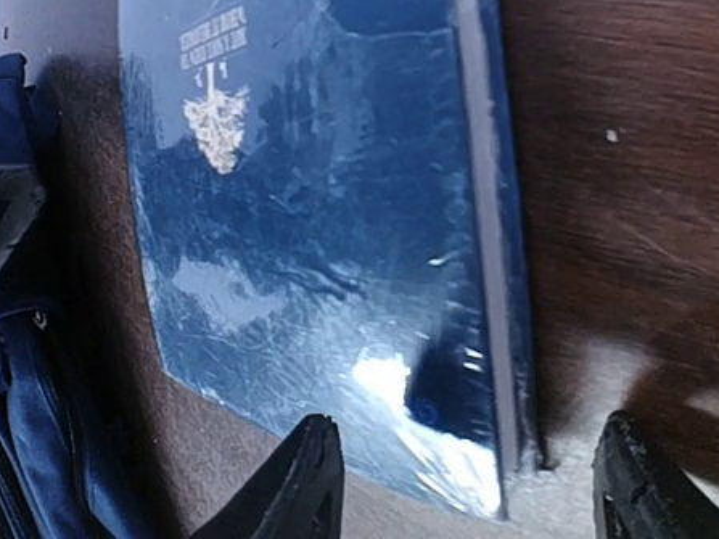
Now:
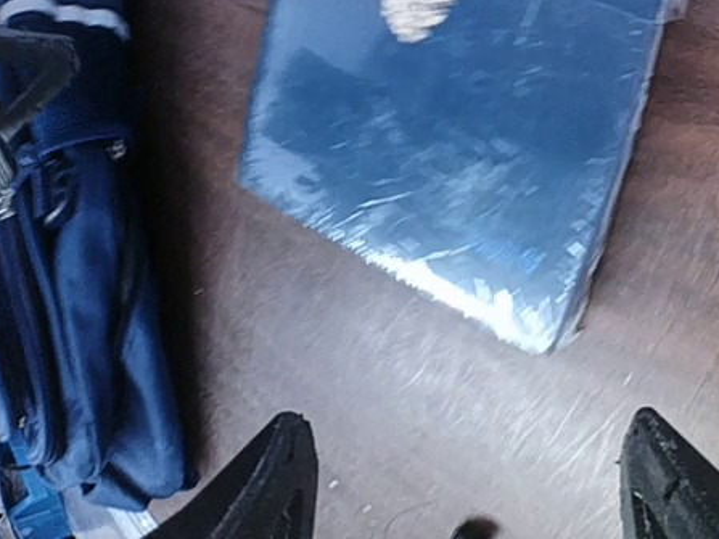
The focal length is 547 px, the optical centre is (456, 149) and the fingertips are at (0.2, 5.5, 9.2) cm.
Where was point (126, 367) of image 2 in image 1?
[97, 522]
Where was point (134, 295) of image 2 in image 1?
[80, 450]
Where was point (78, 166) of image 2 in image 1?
[4, 337]
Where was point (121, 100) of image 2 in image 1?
[42, 266]
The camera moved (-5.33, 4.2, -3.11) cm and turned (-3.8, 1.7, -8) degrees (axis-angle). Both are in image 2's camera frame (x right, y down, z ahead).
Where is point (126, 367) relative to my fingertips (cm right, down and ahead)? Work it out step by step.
In image 1: (97, 522)
Lens distortion: too large to triangulate
Estimated depth ≈ 25.4 cm
Right of the camera ≈ -18.8 cm
Down from the camera ≈ 12.4 cm
From the fingertips = (right, down, depth) − fingertips = (-18.8, 12.4, 25.4) − (0.2, 5.5, 9.2) = (-19.0, 6.9, 16.2) cm
Is that point where the fingertips would close? no
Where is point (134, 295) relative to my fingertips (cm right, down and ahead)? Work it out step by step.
In image 1: (80, 450)
Lens distortion: too large to triangulate
Estimated depth ≈ 24.8 cm
Right of the camera ≈ -17.1 cm
Down from the camera ≈ 7.7 cm
From the fingertips = (right, down, depth) − fingertips = (-17.1, 7.7, 24.8) − (0.2, 5.5, 9.2) = (-17.3, 2.2, 15.6) cm
Is that point where the fingertips would close? no
